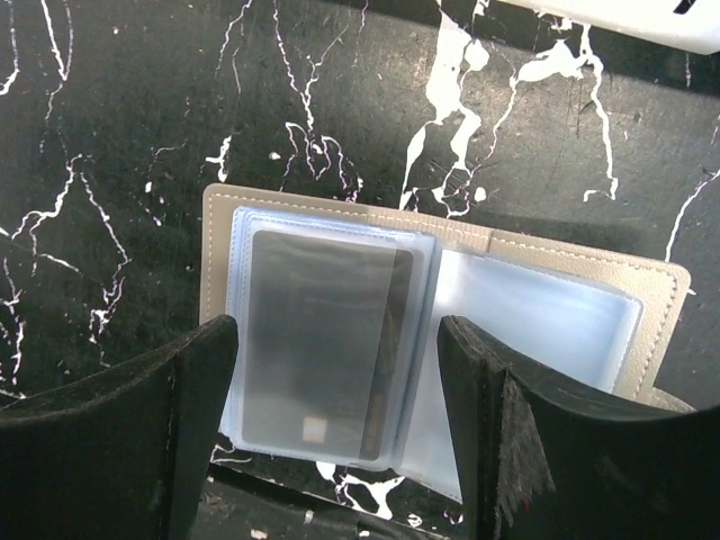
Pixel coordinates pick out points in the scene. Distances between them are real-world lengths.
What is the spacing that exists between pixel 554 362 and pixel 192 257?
0.13 m

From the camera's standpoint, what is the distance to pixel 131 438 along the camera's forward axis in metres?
0.08

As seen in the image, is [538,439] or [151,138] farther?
[151,138]

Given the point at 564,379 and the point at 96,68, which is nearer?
the point at 564,379

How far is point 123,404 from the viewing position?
7.6 centimetres

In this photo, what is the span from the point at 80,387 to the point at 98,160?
0.359 ft

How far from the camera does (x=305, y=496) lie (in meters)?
0.20

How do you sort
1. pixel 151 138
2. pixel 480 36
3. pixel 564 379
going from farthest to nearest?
pixel 151 138
pixel 480 36
pixel 564 379

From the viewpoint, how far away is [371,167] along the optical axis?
152 mm

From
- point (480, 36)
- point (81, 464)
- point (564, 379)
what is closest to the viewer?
point (81, 464)

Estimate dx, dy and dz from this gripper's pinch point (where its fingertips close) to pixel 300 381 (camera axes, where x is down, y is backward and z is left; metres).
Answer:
(0.023, -0.013, 0.014)

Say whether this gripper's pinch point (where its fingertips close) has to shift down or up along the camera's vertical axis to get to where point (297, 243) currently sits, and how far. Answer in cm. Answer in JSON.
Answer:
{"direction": "up", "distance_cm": 2.7}

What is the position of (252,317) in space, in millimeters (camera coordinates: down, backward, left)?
(15, -156, 38)

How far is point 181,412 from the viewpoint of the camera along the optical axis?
0.10 meters

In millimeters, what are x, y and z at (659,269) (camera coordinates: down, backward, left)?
(-2, -146, -99)

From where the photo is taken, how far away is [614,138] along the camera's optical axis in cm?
14.0

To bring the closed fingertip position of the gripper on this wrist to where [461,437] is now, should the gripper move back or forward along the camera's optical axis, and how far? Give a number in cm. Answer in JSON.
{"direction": "back", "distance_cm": 3.1}

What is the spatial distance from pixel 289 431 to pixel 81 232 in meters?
0.11

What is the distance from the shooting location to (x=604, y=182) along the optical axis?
0.14 meters

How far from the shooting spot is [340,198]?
15.6 cm

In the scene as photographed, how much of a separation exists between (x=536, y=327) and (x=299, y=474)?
0.12m

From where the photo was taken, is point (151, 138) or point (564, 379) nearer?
point (564, 379)

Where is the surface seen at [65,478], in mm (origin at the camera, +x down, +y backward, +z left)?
(28, -60, 41)

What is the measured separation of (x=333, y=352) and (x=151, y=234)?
83mm

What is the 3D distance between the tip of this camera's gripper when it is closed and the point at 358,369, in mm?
21

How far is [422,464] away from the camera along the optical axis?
0.17 m

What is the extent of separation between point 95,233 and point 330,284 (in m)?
0.10
